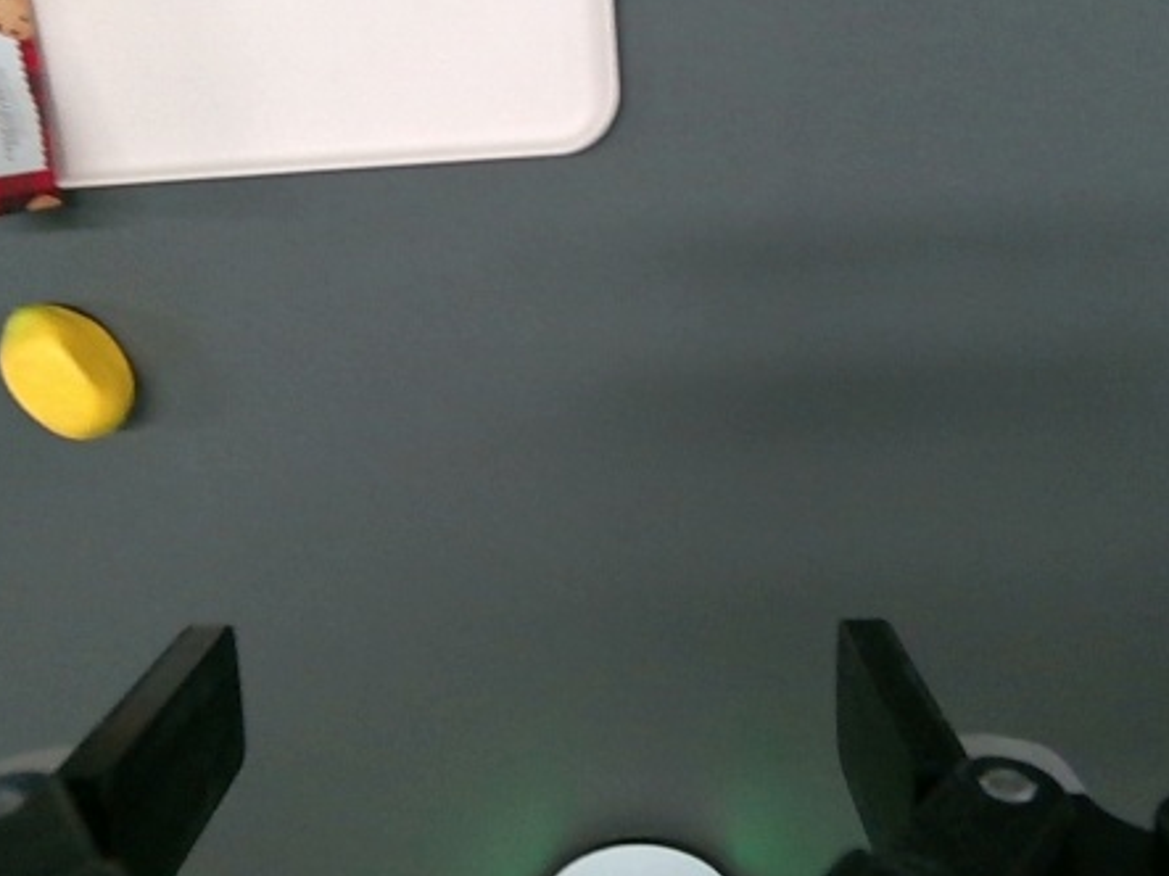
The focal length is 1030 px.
> Is a gripper opening of 20 cm too small to fit around the yellow lemon at (67,375)?
No
> Right or left: which way would the yellow lemon at (67,375) need to move to be horizontally centred in the frame?
right
